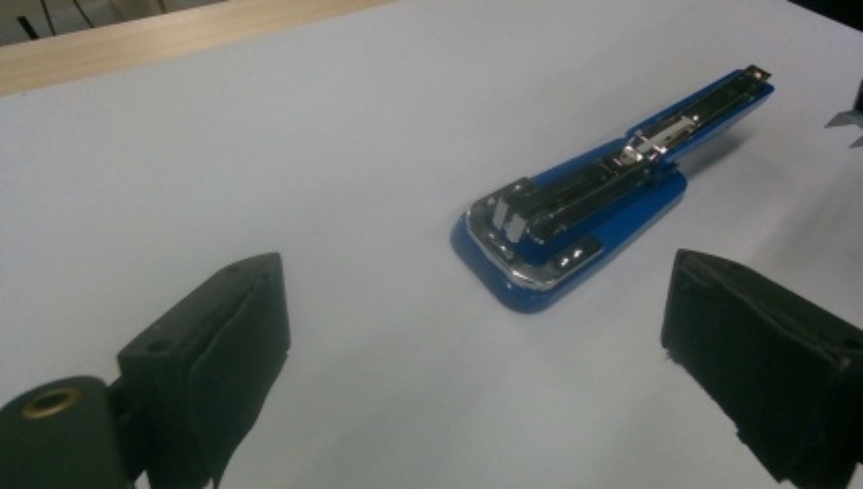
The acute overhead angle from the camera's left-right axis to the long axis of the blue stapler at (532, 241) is 39 deg.
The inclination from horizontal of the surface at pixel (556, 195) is 13 deg.
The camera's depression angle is 52 deg.
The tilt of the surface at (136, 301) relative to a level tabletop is 0 deg.
